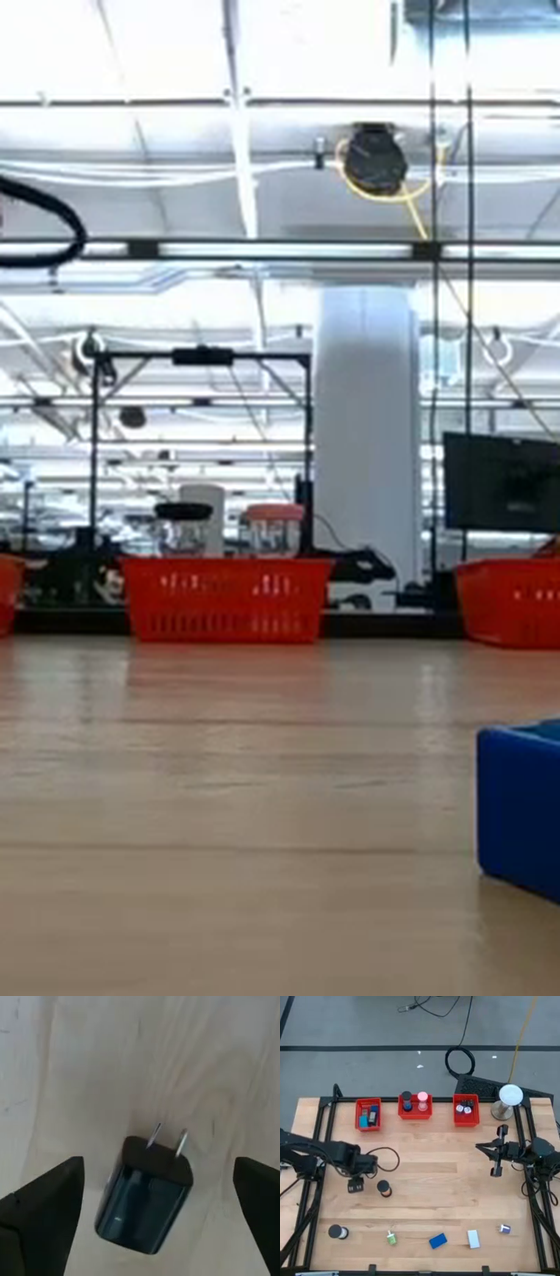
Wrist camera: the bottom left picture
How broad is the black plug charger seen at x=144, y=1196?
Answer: Just about 0.030 m.
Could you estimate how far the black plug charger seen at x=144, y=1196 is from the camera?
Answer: The black plug charger seen at x=144, y=1196 sits about 0.115 m away.
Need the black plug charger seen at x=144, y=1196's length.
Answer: I'd say 0.047 m.
